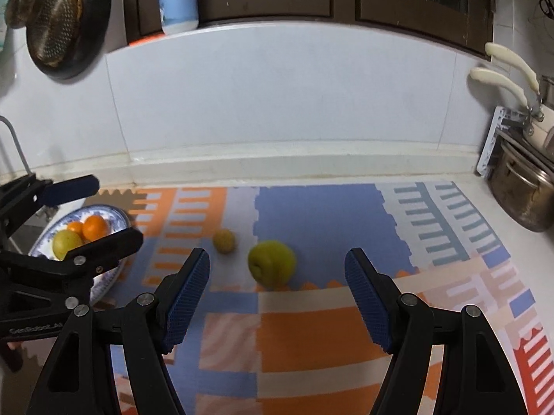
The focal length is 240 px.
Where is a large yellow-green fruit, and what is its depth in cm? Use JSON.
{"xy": [272, 261], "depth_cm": 21.5}
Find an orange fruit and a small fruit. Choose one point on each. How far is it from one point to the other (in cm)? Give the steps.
Orange fruit: at (94, 226), depth ≈ 26.3 cm
Small fruit: at (224, 240), depth ≈ 26.6 cm
Gap across the image ≈ 19.7 cm
Depth gap = 26.6 − 26.3 = 0.3 cm
Straight-line distance = √(gap across the image² + depth gap²) = √(19.7² + 0.3²) = 19.7 cm
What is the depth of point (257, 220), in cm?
31.8
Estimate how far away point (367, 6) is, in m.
0.299
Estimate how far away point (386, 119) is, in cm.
35.8
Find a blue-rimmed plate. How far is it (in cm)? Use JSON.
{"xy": [114, 216], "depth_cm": 30.7}
